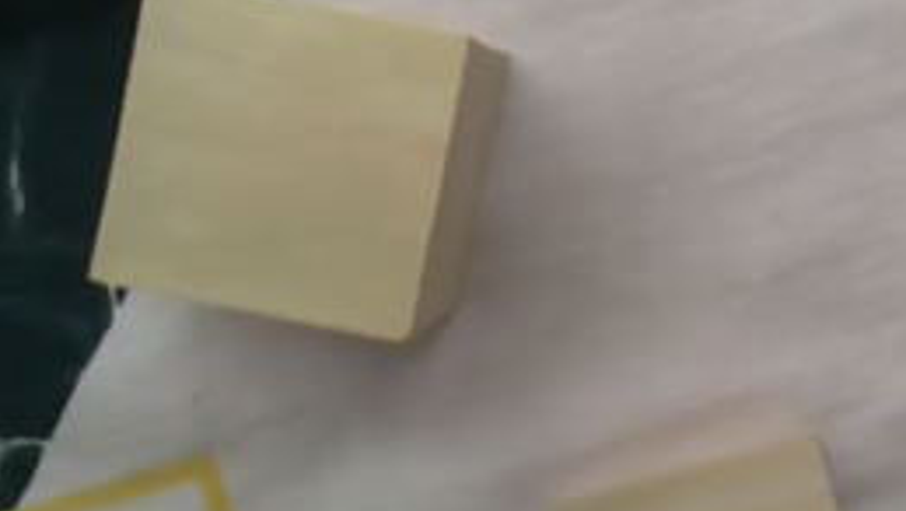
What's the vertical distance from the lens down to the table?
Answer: Approximately 34.7 centimetres
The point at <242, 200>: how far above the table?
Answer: Approximately 5.9 centimetres
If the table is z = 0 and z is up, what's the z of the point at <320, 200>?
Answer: Approximately 5.8 centimetres
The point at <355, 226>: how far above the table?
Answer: Approximately 5.8 centimetres
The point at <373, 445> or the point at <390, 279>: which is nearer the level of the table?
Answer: The point at <373, 445>
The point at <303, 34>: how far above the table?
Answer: Approximately 5.8 centimetres
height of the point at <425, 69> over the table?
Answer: Approximately 5.8 centimetres
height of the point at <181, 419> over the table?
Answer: Approximately 0.0 centimetres
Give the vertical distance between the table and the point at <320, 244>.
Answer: Approximately 5.9 centimetres
